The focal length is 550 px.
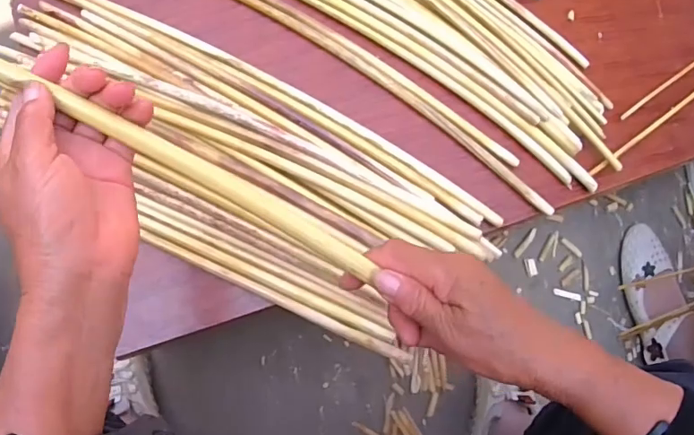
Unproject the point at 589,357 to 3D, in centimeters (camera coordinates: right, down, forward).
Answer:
(14.3, 7.0, 28.7)

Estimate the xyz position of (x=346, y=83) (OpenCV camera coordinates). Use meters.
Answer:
(0.005, -0.136, 0.557)

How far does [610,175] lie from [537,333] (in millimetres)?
358

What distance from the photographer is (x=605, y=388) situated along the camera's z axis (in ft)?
0.919

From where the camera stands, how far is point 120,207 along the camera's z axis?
256mm

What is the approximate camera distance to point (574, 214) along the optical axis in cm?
77.9

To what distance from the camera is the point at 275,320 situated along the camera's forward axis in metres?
0.700

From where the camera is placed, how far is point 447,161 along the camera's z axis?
1.804 ft

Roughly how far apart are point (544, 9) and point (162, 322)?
560 mm

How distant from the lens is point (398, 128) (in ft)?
1.812

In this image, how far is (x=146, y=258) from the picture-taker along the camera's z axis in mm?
502

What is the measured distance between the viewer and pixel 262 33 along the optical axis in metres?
0.557

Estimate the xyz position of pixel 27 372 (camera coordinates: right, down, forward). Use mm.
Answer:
(-143, 69, 212)

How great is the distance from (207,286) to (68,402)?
297 mm

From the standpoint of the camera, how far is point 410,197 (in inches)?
20.53

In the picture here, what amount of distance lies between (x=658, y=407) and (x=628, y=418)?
0.074 feet
